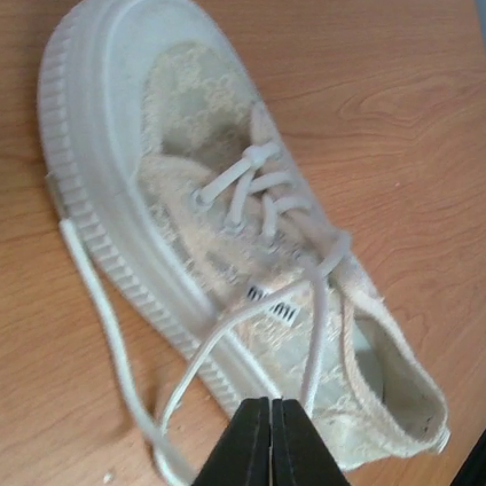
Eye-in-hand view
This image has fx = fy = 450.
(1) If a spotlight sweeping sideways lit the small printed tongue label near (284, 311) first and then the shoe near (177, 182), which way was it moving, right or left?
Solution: left
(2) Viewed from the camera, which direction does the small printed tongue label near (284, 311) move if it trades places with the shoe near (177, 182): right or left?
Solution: left
